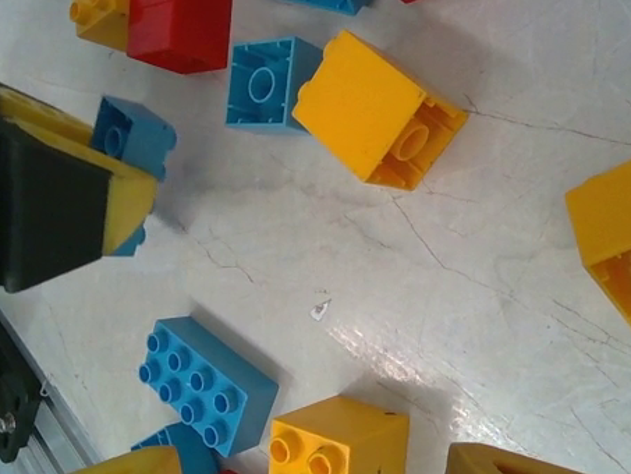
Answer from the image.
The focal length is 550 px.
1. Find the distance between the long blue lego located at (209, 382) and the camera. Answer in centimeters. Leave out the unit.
22.3
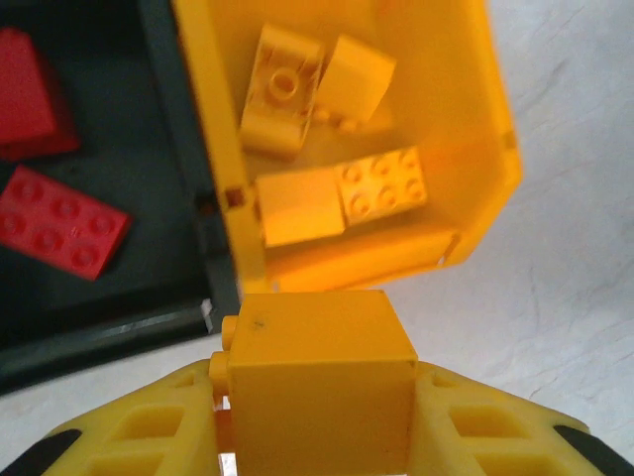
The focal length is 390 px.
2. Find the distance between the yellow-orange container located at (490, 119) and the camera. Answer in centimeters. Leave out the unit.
15.9
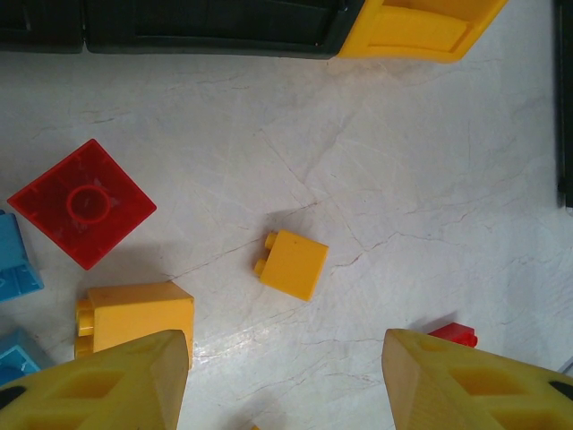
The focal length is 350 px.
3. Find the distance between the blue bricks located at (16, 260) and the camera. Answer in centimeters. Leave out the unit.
11.2
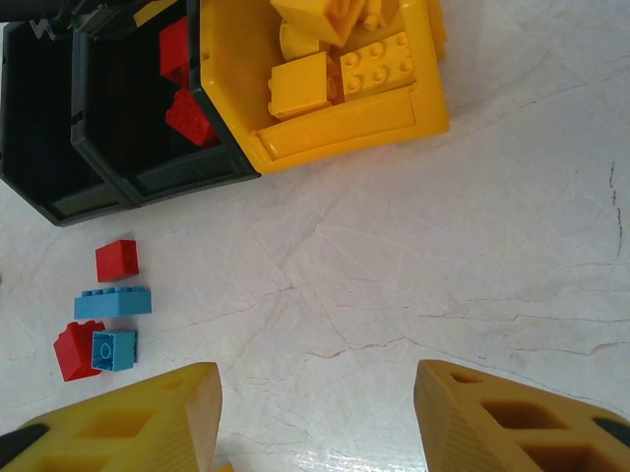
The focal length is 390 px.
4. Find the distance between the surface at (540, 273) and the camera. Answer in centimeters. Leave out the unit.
19.5
